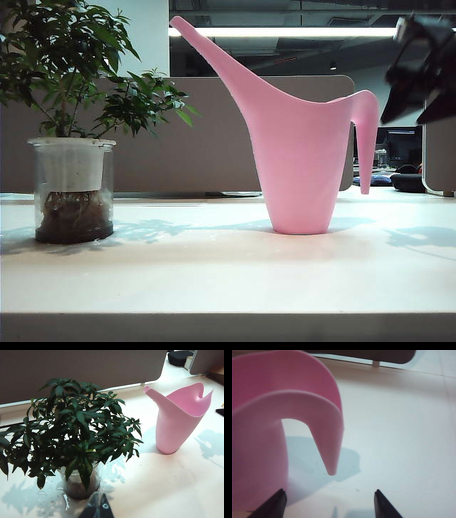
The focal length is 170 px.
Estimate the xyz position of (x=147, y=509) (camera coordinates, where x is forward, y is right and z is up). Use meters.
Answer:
(0.448, 0.095, -0.204)

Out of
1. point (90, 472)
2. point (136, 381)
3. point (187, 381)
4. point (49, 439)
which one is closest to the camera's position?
point (90, 472)

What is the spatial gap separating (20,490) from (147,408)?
1.930ft

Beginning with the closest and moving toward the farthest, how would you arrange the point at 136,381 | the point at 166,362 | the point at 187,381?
the point at 136,381
the point at 187,381
the point at 166,362

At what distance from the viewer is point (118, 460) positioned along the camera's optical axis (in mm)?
559

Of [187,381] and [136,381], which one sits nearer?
[136,381]

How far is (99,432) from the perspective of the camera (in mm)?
270

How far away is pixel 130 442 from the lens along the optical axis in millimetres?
251

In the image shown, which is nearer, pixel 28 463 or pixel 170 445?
pixel 28 463

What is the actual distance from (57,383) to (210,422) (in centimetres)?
69.1

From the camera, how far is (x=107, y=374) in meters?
0.783

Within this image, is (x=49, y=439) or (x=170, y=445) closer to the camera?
(x=49, y=439)

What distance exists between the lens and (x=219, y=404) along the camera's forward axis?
2.687ft

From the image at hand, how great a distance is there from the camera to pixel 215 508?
1.483 feet

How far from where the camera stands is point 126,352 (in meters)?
0.738

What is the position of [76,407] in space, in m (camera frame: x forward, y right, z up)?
(0.237, -0.051, 0.037)

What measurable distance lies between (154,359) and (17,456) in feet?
2.528

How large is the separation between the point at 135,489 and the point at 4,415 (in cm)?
59.9

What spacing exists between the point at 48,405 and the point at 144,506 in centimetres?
36.1

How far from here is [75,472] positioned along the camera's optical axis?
367 millimetres

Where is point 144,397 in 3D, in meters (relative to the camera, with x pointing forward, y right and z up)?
(0.837, 0.163, 0.185)

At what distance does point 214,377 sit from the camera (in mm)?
1004

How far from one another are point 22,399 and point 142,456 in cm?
56.4
